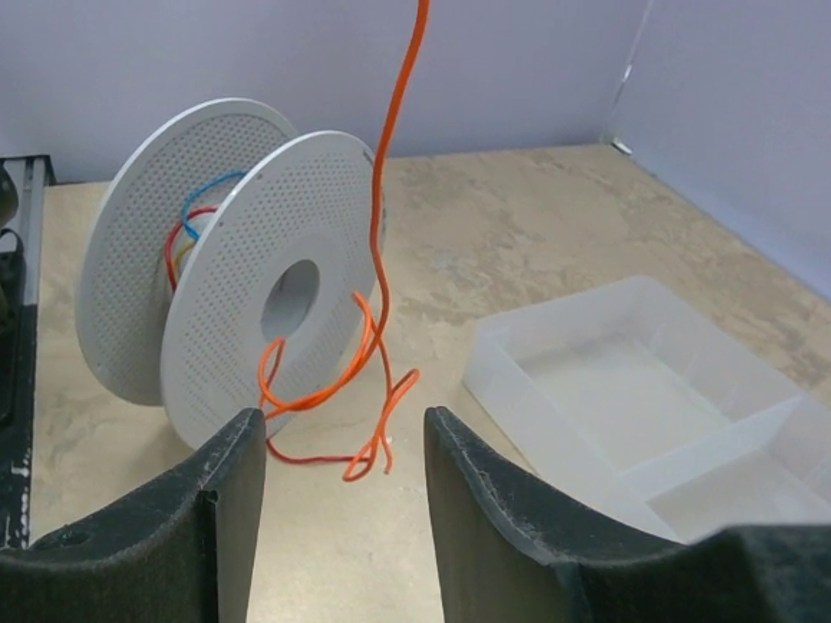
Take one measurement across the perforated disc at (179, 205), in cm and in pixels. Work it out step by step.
Actual span ~ 16.8 cm
Edges: (95, 374), (233, 99)
Apparent span = sqrt((233 - 95)**2 + (374 - 99)**2) = 308 px
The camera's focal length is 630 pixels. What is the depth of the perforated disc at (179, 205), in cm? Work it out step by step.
Distance from the camera = focal length * actual span / apparent span = 630 * 16.8 / 308 = 34.4 cm
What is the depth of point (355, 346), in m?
0.491
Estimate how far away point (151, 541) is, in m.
0.071
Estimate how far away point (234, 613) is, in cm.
10.7
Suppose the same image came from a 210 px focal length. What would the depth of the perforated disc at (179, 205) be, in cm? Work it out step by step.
Distance from the camera = focal length * actual span / apparent span = 210 * 16.8 / 308 = 11.5 cm
